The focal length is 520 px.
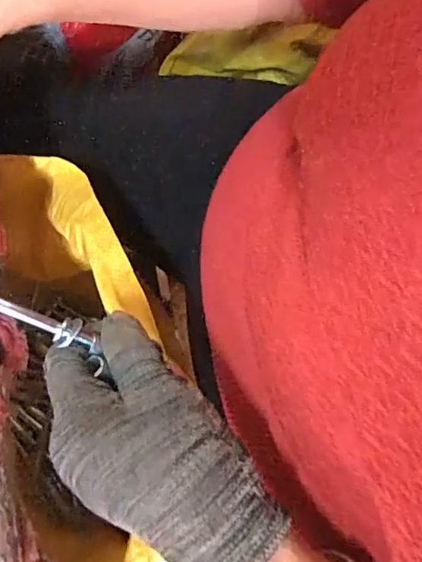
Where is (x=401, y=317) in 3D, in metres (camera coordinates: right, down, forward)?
(0.064, 0.009, 0.212)

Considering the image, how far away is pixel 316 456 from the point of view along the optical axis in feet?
0.939

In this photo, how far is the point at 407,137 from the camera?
0.202m

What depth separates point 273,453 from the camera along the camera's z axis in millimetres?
303

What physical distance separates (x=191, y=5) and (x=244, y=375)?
22.3cm

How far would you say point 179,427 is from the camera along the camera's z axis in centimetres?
23.9

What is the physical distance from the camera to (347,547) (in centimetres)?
28.8

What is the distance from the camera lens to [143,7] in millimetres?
295

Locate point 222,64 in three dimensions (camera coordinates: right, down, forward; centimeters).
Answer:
(0.8, -23.1, 52.9)

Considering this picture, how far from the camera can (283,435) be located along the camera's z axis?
0.297 meters

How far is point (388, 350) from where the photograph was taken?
21.9cm

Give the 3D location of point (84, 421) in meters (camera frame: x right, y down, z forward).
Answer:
(-0.060, 0.060, 0.241)

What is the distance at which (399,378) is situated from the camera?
0.216m
